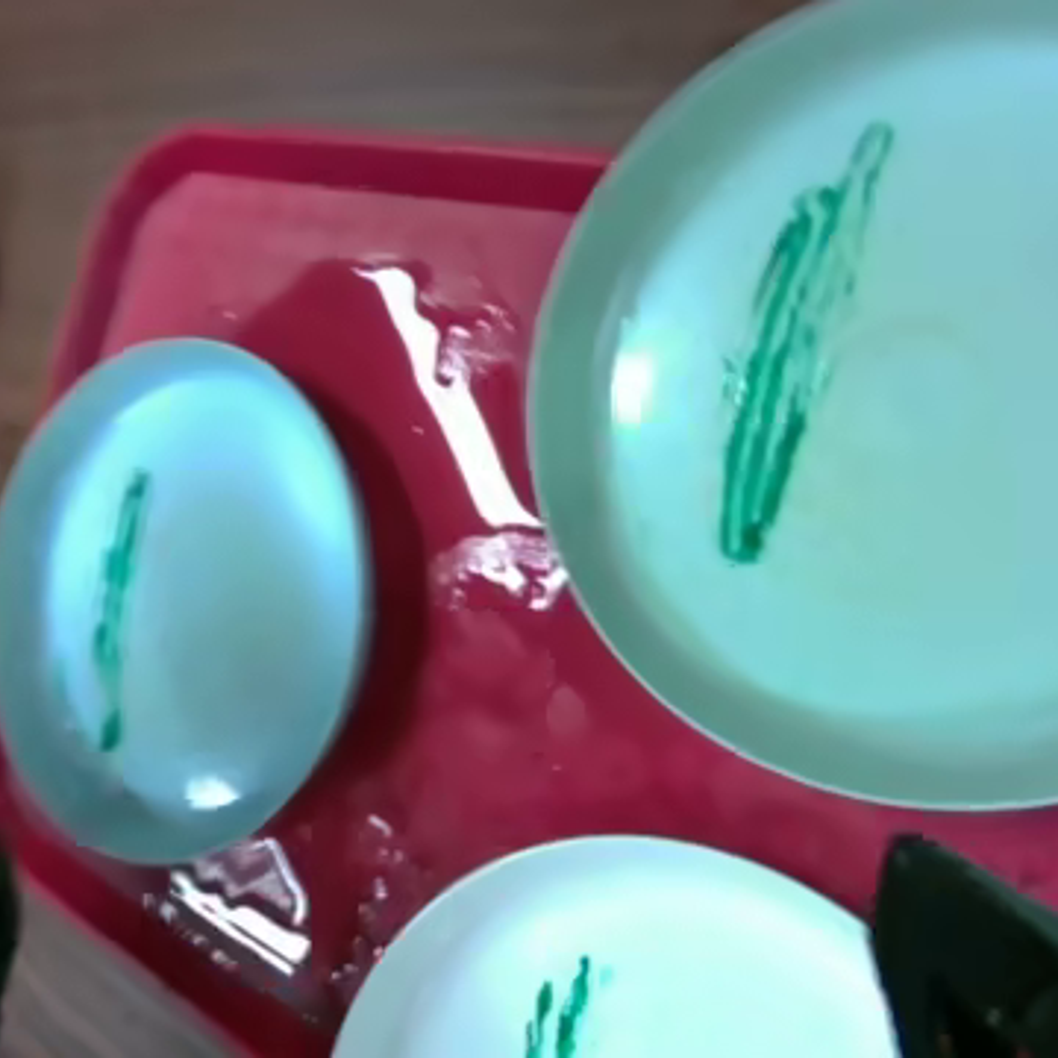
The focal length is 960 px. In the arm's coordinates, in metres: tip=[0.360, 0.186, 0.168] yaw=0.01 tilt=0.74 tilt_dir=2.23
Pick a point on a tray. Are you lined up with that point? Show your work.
Tray: pixel (351, 254)
Going straight down, the gripper lands at: (757, 750)
Error right in the picture ≈ -0.133 m
Error up in the picture ≈ 0.160 m
Picture right, in the arm's axes = (cos(yaw), sin(yaw)) = (cos(0.01), sin(0.01)) = (1.000, 0.010)
Picture up, in the arm's axes = (-sin(yaw), cos(yaw)) = (-0.010, 1.000)
Move = error right × picture right + error up × picture up = -0.133 × (1.000, 0.010) + 0.160 × (-0.010, 1.000) = (-0.135, 0.159) m
New position = tip + move = (0.360, 0.186) + (-0.135, 0.159) = (0.225, 0.345) m
Distance to move = √((-0.135)² + 0.159²) = 0.209 m
Lined up (within 0.02 m)? 0.209 ≥ 0.02, so no
